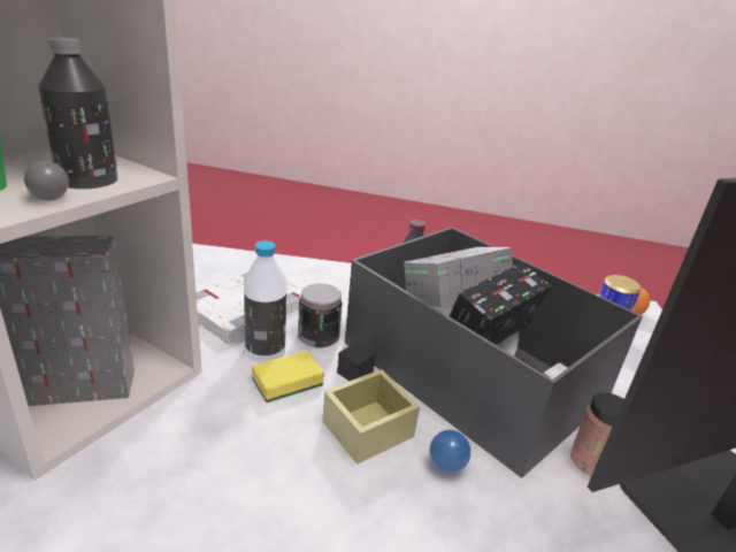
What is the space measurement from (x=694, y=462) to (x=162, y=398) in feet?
2.586

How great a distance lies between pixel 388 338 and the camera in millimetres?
874

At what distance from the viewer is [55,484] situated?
0.662 meters

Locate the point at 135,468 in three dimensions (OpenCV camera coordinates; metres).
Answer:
(-0.301, 0.249, 0.694)

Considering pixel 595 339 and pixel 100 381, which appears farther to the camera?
pixel 595 339

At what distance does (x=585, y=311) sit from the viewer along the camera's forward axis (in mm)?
880

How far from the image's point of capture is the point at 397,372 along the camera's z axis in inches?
34.63

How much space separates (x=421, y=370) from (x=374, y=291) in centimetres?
14.6

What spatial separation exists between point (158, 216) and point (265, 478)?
385 mm

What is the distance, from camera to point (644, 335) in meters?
1.089

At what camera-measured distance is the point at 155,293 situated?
0.827m

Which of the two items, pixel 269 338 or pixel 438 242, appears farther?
pixel 438 242

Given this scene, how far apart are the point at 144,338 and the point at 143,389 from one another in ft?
0.406

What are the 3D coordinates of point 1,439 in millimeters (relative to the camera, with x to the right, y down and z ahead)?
(-462, 207, 678)

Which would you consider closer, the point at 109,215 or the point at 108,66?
the point at 108,66

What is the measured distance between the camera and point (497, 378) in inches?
28.41

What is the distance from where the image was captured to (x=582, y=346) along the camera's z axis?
0.903 metres

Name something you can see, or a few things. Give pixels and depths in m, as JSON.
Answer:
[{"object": "bottle", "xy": [265, 306], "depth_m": 0.847}, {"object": "cube", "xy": [355, 361], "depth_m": 0.858}, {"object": "box", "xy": [500, 304], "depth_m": 0.796}, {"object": "sponge", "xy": [288, 376], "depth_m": 0.835}]
